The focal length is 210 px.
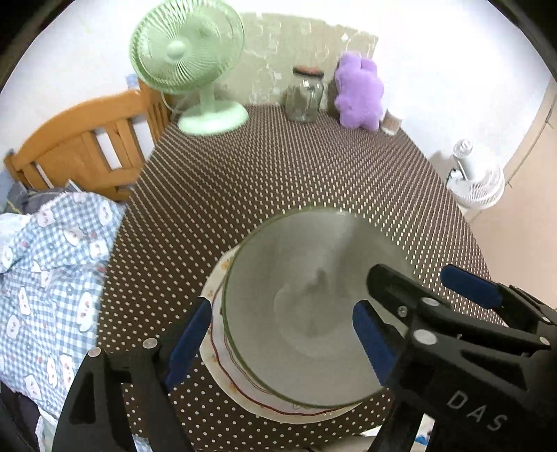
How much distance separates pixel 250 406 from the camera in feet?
0.47

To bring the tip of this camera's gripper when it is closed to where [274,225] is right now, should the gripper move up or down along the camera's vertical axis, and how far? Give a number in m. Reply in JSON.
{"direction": "up", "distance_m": 0.045}

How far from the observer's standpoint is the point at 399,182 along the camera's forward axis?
38.9 centimetres

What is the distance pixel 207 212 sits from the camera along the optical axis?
298 mm

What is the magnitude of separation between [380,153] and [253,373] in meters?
0.51

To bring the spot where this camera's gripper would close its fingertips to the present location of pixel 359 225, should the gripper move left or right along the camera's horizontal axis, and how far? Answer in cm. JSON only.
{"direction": "right", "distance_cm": 5.7}

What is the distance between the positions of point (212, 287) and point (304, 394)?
0.14 metres

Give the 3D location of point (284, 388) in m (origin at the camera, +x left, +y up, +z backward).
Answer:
(-0.002, -0.073, -0.089)

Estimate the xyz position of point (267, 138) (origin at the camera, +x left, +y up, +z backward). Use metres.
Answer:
(0.028, 0.218, -0.413)

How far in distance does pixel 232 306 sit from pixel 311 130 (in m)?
0.47

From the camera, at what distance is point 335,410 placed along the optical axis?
13.9 centimetres

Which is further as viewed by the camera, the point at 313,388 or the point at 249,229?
the point at 249,229

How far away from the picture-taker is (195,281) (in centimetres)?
24.2

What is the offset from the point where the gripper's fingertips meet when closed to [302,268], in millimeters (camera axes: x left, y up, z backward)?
(-16, 16, -22)

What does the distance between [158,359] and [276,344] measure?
72mm

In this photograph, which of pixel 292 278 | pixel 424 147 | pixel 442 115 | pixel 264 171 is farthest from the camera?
pixel 424 147

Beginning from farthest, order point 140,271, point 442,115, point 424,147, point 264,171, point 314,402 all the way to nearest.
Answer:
point 424,147, point 442,115, point 264,171, point 140,271, point 314,402

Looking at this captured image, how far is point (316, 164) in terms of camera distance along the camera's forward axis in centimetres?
38.2

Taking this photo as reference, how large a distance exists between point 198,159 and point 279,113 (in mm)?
267

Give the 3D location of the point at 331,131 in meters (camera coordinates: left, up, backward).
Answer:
(-0.125, 0.271, -0.463)

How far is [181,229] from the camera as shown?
279 millimetres

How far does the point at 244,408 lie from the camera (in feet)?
0.48

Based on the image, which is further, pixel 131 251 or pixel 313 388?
pixel 131 251

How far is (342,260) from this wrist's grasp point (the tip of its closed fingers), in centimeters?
5.6

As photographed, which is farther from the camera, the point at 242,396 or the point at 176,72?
the point at 176,72

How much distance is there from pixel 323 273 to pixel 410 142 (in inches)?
24.20

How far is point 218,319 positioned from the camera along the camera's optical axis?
0.18 metres
